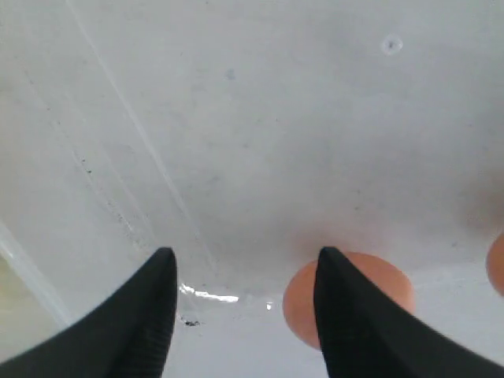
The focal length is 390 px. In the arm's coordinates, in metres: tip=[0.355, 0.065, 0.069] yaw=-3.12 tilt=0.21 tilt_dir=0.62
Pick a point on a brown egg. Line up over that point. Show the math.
Brown egg: at (294, 299)
Where the gripper would land: (274, 172)
Error right in the image ~ 0.015 m
Error up in the image ~ -0.048 m
Image right, in the arm's axes = (cos(yaw), sin(yaw)) = (cos(-3.12), sin(-3.12)) = (-1.000, -0.022)
Image up, in the arm's axes = (-sin(yaw), cos(yaw)) = (0.022, -1.000)
Move = error right * image right + error up * image up = 0.015 * (-1.000, -0.022) + (-0.048) * (0.022, -1.000) = (-0.016, 0.048) m
New position = tip + move = (0.355, 0.065) + (-0.016, 0.048) = (0.339, 0.113) m
Length of the move = sqrt((-0.016)**2 + 0.048**2) = 0.051 m
Lined up to begin with (within 0.02 m)? 0.051 >= 0.02, so no
